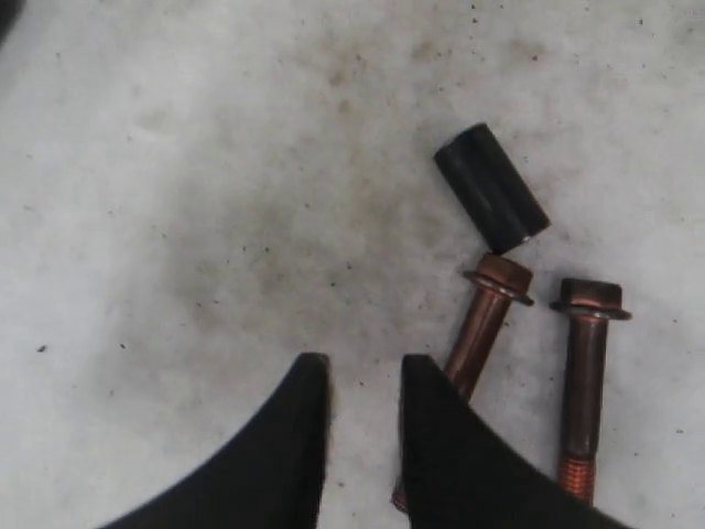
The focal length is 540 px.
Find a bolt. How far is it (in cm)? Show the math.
Pixel: (590, 303)
Endpoints: (559, 461), (597, 281)
Span in pixels = √((597 − 559)² + (461 − 281)²) = 184 px
Real span ≈ 5.0 cm
Depth = focal length × real span / span in pixels = 540 × 5.0 / 184 = 14.7 cm
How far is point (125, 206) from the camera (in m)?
0.168
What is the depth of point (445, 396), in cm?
9.5
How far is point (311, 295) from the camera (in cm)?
16.3
